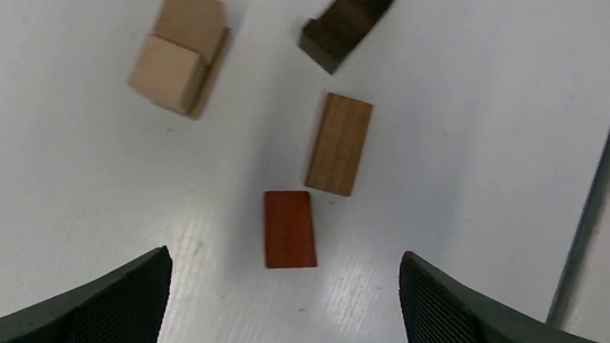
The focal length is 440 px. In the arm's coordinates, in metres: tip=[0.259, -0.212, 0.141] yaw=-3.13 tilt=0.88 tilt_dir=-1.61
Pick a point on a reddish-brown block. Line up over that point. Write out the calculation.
Reddish-brown block: at (288, 228)
Spot straight below the gripper: (280, 236)
Gap right in the image: about 0.005 m
Gap up in the image: about 0.004 m
Image right, in the arm's axes = (cos(yaw), sin(yaw)) = (cos(-3.13), sin(-3.13)) = (-1.000, -0.012)
Image up, in the arm's axes = (-sin(yaw), cos(yaw)) = (0.012, -1.000)
Move = gap right * image right + gap up * image up = 0.005 * (-1.000, -0.012) + 0.004 * (0.012, -1.000) = (-0.005, -0.004) m
Target = tip + move = (0.259, -0.212) + (-0.005, -0.004) = (0.254, -0.216) m
Length of the move = sqrt((-0.005)^2 + (-0.004)^2) = 0.006 m
Lined up to begin with (within 0.02 m)? 0.006 < 0.02, so yes
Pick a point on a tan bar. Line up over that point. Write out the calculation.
Tan bar: at (338, 143)
Spot straight below the gripper: (280, 236)
Gap right in the image: about 0.035 m
Gap up in the image: about 0.057 m
Image right, in the arm's axes = (cos(yaw), sin(yaw)) = (cos(-3.13), sin(-3.13)) = (-1.000, -0.012)
Image up, in the arm's axes = (-sin(yaw), cos(yaw)) = (0.012, -1.000)
Move = gap right * image right + gap up * image up = 0.035 * (-1.000, -0.012) + 0.057 * (0.012, -1.000) = (-0.034, -0.057) m
Target = tip + move = (0.259, -0.212) + (-0.034, -0.057) = (0.225, -0.269) m
Length of the move = sqrt((-0.034)^2 + (-0.057)^2) = 0.066 m
Lined up to begin with (within 0.02 m)? 0.066 >= 0.02, so no
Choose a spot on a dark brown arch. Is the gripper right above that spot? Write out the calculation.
Dark brown arch: at (349, 12)
Spot straight below the gripper: (280, 236)
Gap right in the image: about 0.041 m
Gap up in the image: about 0.136 m
Image right, in the arm's axes = (cos(yaw), sin(yaw)) = (cos(-3.13), sin(-3.13)) = (-1.000, -0.012)
Image up, in the arm's axes = (-sin(yaw), cos(yaw)) = (0.012, -1.000)
Move = gap right * image right + gap up * image up = 0.041 * (-1.000, -0.012) + 0.136 * (0.012, -1.000) = (-0.039, -0.136) m
Target = tip + move = (0.259, -0.212) + (-0.039, -0.136) = (0.220, -0.348) m
Length of the move = sqrt((-0.039)^2 + (-0.136)^2) = 0.141 m
Lined up (within 0.02 m)? 0.141 >= 0.02, so no
